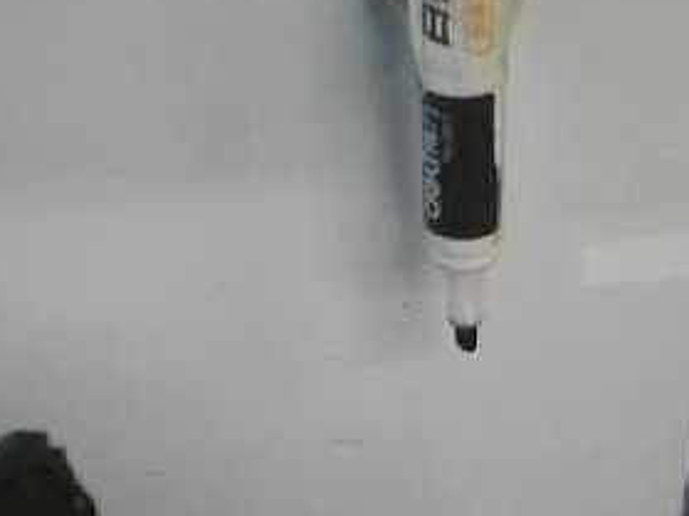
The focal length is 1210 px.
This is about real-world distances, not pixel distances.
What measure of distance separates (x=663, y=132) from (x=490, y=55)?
0.057 metres

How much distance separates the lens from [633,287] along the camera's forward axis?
10.33 inches

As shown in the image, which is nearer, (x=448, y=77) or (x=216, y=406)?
(x=448, y=77)

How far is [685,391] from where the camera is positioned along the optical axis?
28.0cm

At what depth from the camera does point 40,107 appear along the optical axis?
0.232 m

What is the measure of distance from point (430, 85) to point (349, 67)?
1.16 inches

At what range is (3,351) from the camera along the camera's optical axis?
0.263m

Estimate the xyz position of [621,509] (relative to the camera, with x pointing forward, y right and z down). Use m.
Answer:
(0.301, 0.069, 0.063)

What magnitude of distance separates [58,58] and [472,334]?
0.309 feet

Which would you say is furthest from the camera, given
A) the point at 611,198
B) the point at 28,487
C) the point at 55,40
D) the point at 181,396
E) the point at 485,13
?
the point at 181,396

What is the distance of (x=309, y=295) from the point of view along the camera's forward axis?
0.259 meters

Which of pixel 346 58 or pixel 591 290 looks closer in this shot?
pixel 346 58

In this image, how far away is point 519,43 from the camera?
229mm

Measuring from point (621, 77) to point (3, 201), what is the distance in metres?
0.124

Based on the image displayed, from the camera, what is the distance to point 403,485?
29.2 centimetres

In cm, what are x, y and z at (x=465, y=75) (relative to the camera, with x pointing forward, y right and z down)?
(20.2, 2.0, -3.1)

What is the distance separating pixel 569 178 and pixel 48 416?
12.7 cm

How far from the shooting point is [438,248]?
0.729ft

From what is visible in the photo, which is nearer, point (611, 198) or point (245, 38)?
point (245, 38)

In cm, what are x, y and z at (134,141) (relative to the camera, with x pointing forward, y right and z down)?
(23.7, -4.1, -2.3)

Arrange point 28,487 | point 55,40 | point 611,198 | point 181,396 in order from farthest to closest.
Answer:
point 181,396, point 611,198, point 55,40, point 28,487

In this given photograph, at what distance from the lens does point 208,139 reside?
23.7 cm

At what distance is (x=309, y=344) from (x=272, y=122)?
2.19 inches
